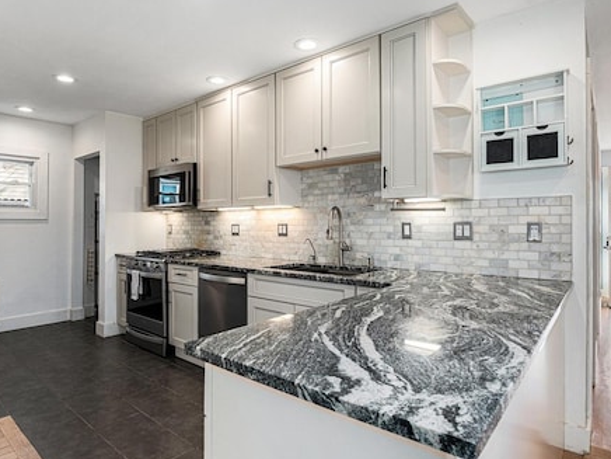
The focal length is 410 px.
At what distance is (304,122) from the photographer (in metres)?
3.06

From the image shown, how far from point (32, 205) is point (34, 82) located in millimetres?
1787

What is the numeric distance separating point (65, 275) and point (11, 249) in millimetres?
678

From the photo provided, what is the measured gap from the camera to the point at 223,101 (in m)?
3.70

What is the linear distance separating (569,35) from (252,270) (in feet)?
7.78

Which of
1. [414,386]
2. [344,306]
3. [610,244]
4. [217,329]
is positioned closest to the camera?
[414,386]

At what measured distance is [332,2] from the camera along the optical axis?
227 cm

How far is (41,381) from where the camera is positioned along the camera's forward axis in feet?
10.0

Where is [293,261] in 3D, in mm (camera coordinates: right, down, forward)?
(-113, 281, 3561)

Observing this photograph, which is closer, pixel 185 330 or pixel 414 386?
pixel 414 386

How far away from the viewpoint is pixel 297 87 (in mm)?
3103

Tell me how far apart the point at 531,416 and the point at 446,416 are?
2.57 feet

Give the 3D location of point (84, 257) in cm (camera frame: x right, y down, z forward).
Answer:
(-283, 36, 506)

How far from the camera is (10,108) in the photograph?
424cm

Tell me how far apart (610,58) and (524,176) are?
159 cm

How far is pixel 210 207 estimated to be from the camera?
3848mm

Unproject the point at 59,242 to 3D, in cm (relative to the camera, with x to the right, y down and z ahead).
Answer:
(-305, 16, 487)

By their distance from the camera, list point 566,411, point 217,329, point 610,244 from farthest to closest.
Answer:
1. point 610,244
2. point 217,329
3. point 566,411

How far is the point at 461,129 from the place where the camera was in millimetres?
2598

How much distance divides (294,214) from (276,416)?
8.93 ft

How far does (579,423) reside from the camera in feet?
7.54

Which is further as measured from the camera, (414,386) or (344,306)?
(344,306)
